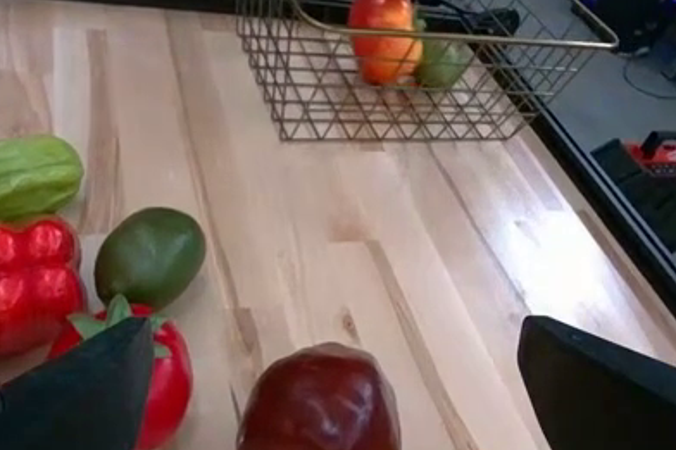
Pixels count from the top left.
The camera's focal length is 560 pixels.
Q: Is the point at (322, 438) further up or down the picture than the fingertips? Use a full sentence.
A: The point at (322, 438) is further down in the picture.
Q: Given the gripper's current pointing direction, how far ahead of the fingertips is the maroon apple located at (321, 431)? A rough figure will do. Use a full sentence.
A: The gripper's remaining advance to be level with the maroon apple located at (321, 431) is 10 centimeters.
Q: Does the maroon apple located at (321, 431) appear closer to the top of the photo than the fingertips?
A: No.
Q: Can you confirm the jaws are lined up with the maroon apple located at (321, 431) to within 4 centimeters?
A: No.
